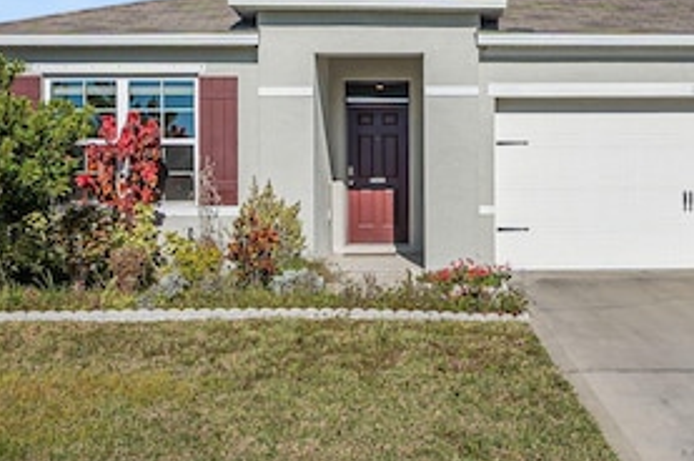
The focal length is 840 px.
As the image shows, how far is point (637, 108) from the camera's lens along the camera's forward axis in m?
10.5

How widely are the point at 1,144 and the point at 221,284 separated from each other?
2.51 meters

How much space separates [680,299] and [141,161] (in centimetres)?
627

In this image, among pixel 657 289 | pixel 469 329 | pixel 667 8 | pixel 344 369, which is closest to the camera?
pixel 344 369

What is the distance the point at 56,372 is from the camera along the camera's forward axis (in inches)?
259

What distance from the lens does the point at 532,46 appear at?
10.2m

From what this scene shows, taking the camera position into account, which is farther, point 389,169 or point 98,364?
point 389,169

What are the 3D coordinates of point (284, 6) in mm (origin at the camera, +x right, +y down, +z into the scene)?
(-739, -2736, 10166)

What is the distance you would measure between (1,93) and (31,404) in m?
3.80

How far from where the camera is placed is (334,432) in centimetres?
505

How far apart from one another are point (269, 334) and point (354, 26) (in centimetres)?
448

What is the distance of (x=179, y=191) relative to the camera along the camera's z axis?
434 inches

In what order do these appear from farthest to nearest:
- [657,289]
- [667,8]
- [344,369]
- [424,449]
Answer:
[667,8] > [657,289] > [344,369] > [424,449]

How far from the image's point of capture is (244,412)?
18.0 feet

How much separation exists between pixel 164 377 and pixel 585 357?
10.6 feet

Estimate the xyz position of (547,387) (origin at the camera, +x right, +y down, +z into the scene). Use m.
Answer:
(1.41, 1.09, 5.81)

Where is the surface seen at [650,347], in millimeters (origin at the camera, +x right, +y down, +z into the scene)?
(2563, 980, 6891)

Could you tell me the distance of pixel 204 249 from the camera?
31.0 feet

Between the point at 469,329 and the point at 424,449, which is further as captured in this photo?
the point at 469,329

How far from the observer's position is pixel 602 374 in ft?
20.3

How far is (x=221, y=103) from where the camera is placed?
10721mm

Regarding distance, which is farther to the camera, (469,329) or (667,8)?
(667,8)

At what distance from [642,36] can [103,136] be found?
6631 millimetres
